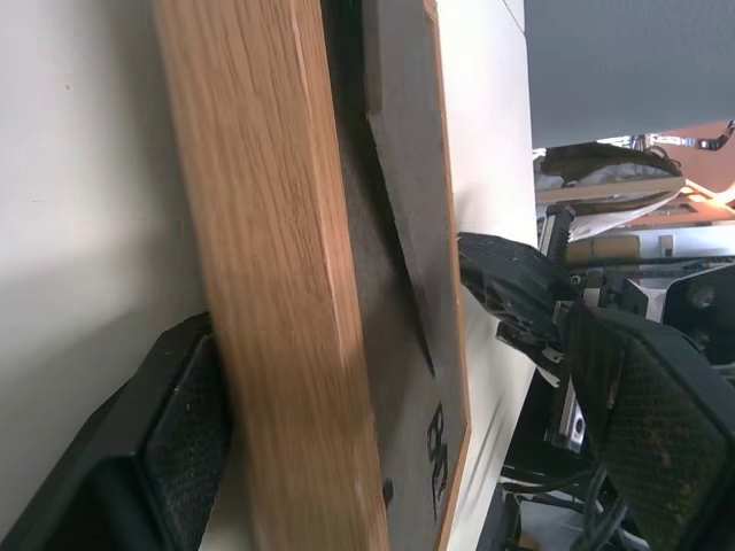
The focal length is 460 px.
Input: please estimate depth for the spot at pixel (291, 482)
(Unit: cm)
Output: 7.7
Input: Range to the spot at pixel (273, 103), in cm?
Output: 6.8
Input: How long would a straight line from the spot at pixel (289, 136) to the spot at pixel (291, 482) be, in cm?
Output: 5.7
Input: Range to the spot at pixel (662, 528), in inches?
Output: 2.6
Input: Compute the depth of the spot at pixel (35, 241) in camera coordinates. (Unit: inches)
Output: 2.6
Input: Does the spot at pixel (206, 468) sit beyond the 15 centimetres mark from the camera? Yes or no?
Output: no
